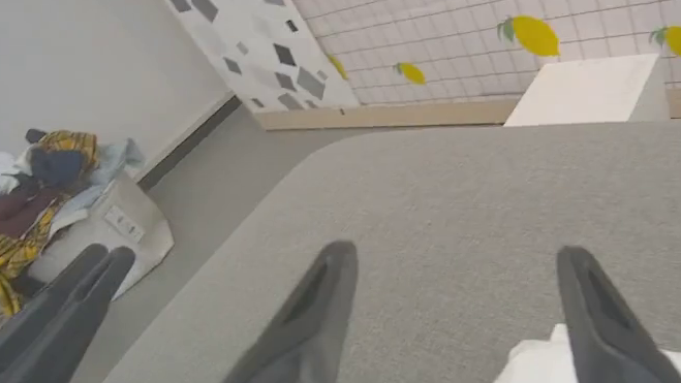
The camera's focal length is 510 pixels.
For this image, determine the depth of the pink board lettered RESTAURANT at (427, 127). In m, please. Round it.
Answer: The camera can't see the pink board lettered RESTAURANT from here.
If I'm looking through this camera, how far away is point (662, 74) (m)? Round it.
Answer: About 0.8 m.
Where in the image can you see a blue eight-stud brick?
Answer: I can't tell, because I don't see any blue eight-stud brick.
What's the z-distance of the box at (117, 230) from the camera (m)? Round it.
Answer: About 1.4 m.
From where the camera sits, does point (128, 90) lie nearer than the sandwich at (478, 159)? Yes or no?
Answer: This image doesn't seem to have a sandwich in it.
